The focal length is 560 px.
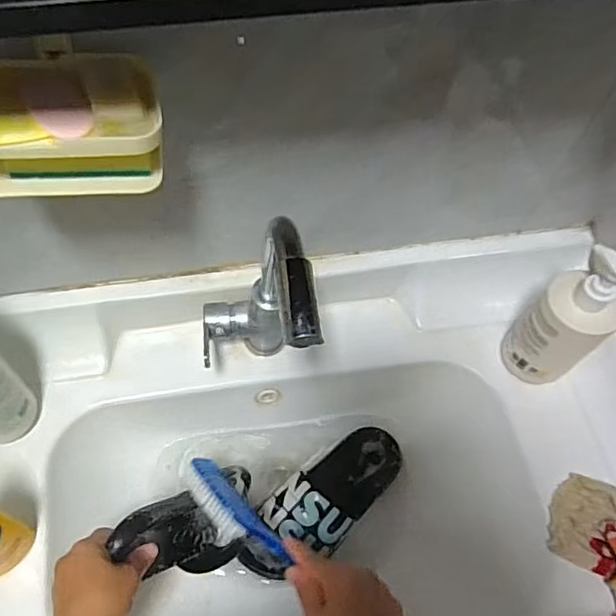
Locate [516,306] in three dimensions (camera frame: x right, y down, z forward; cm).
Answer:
(25.3, 0.6, 73.8)

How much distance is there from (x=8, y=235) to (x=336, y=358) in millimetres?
388

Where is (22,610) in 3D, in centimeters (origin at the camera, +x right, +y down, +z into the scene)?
(-29.9, 31.7, 51.2)

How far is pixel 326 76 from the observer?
20.04 inches

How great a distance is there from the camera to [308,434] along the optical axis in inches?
29.38

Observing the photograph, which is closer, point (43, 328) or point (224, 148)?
point (224, 148)

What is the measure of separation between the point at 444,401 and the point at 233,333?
0.280 metres

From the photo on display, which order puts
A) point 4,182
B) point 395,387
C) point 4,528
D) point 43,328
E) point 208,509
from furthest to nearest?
1. point 395,387
2. point 43,328
3. point 208,509
4. point 4,528
5. point 4,182

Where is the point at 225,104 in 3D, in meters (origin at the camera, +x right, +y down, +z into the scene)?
(-0.074, -0.167, 0.491)

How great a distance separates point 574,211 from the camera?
2.379ft

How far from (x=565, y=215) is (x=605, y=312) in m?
0.177

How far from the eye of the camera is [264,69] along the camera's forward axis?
478mm

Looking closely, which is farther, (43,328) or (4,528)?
(43,328)

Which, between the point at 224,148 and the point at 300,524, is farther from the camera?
the point at 300,524

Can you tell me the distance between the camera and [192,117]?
19.10 inches

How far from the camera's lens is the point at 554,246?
73.0 centimetres

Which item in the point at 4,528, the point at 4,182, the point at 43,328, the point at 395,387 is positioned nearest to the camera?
the point at 4,182

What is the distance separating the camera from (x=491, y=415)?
2.201ft

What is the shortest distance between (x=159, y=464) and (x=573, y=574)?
0.487m

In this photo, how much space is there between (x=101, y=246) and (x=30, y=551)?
338 mm

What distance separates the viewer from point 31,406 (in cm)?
58.0

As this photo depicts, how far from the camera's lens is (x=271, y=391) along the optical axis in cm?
68.6

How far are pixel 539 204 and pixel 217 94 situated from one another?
0.443 m
